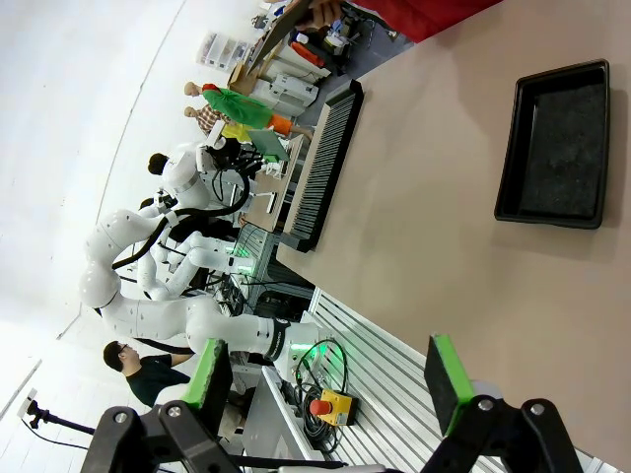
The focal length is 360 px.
Comparing point (448, 36) and point (18, 257), the more distant object is point (18, 257).
The Euclidean distance from point (58, 309) to point (126, 63) measures 12.9 feet.
Taking depth into account, point (580, 280) and point (191, 106) are 16.4 feet apart.
The depth of point (126, 63) is 13.9 feet.
Between point (58, 309) and point (580, 280), the one more in the foreground is point (580, 280).
The estimated depth of point (278, 88) from the camera is 14.9 feet.
Looking through the camera, point (191, 106) is about 14.6 feet away.
The actual distance between point (278, 88) and point (18, 257) is close to 15.5 feet.
